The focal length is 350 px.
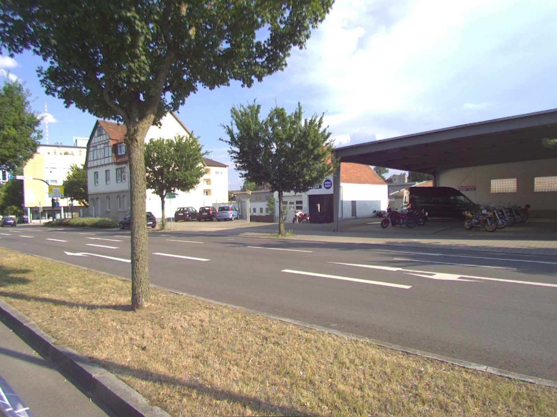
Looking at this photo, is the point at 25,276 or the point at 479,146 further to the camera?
the point at 479,146

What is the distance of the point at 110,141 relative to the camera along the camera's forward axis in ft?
124

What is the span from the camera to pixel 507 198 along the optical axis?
32013 millimetres

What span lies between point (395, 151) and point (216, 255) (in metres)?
15.5

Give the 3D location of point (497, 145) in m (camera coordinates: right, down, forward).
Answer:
(14.16, -3.97, 22.89)

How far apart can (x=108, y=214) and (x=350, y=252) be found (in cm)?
3471

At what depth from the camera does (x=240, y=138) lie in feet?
62.0

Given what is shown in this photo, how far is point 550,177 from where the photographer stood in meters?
30.0

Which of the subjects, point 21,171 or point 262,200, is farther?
point 262,200

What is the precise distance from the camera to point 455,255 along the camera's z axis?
11.1 m

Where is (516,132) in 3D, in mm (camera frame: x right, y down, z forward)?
(12624, -3937, 18774)

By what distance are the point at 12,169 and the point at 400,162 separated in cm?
2352

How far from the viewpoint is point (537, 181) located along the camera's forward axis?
3062 cm

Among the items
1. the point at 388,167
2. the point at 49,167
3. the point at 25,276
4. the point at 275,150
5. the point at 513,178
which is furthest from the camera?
the point at 49,167

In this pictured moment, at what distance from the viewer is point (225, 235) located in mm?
21265

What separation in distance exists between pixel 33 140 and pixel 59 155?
68.0m

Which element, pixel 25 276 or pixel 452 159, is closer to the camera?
pixel 25 276

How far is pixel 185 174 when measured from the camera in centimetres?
2445

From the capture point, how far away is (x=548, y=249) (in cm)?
1174

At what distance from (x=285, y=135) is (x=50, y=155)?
6804 centimetres

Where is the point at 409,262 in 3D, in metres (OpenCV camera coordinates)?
(3.59, 1.45, 9.65)

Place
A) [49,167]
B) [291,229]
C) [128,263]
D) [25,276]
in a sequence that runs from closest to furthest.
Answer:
[25,276]
[128,263]
[291,229]
[49,167]

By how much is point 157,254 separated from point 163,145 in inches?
598
